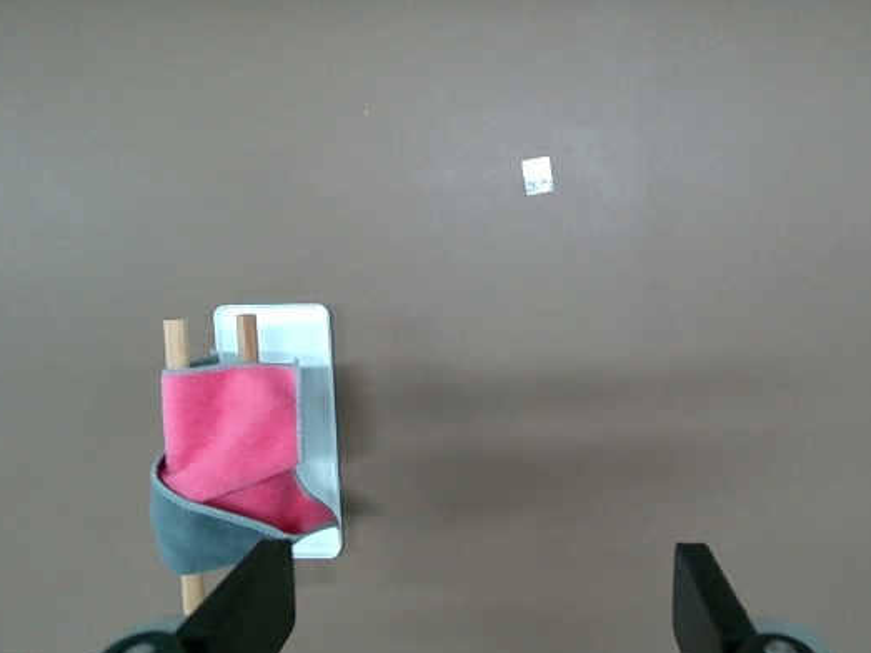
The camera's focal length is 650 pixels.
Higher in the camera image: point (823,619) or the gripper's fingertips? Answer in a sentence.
The gripper's fingertips are higher in the camera image.
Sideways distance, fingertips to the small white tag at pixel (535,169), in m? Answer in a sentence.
The left/right displacement of the small white tag at pixel (535,169) relative to the tool tip is 0.016 m to the right.
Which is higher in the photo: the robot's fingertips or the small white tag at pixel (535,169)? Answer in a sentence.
The small white tag at pixel (535,169) is higher in the photo.
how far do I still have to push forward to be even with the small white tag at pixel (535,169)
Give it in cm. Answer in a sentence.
Counting only the direction the gripper points, the small white tag at pixel (535,169) is ahead of the jaw tips by 41.8 cm.
